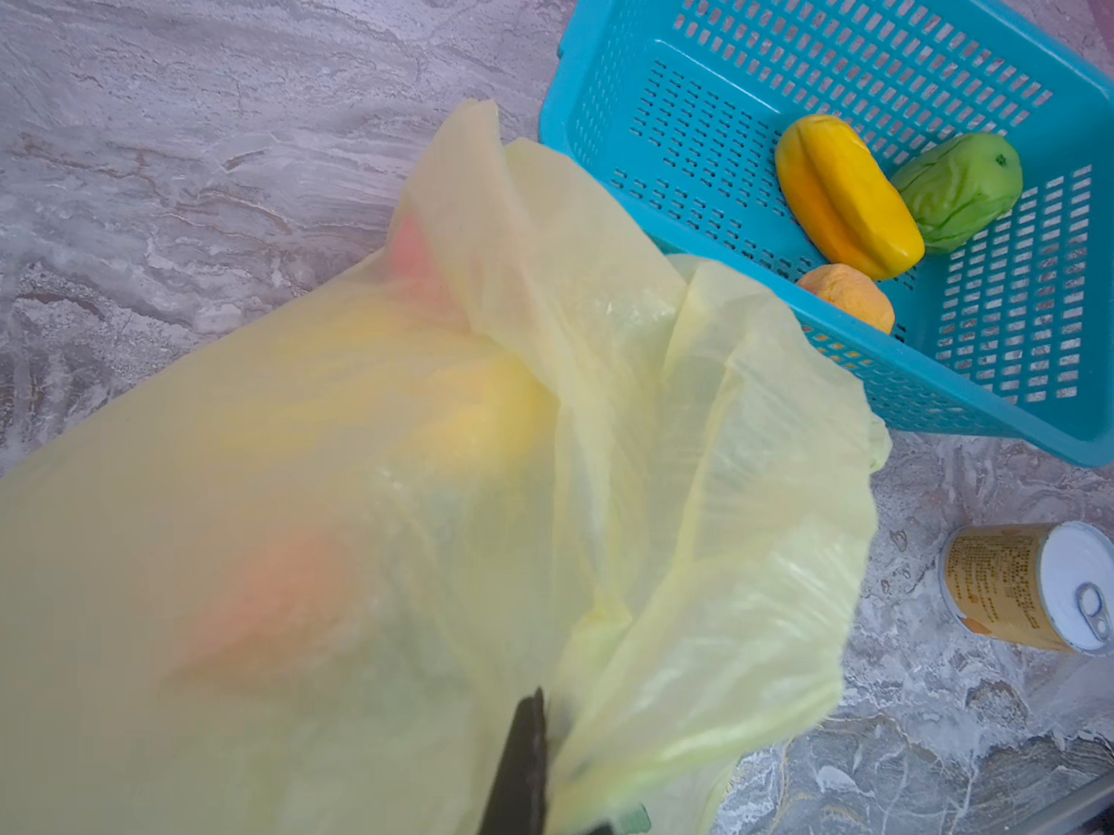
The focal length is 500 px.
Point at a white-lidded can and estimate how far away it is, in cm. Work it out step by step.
Pixel: (1035, 582)
Endpoints: (1029, 645), (1044, 524)
Size in pixels = sqrt((1044 - 1029)^2 + (645 - 524)^2) = 122 px
Real size: about 7.2 cm
Depth = focal length * real size / size in pixels = 500 * 7.2 / 122 = 29.5 cm
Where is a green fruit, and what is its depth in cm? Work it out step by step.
Pixel: (960, 183)
Endpoints: (941, 143), (985, 227)
Size in pixels = sqrt((985 - 941)^2 + (227 - 143)^2) = 95 px
Real size: about 6.3 cm
Depth = focal length * real size / size in pixels = 500 * 6.3 / 95 = 33.2 cm
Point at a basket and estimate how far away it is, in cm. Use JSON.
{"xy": [683, 84], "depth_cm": 37.7}
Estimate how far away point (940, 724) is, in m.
0.336
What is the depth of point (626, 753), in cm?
7.7
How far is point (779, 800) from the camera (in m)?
0.301
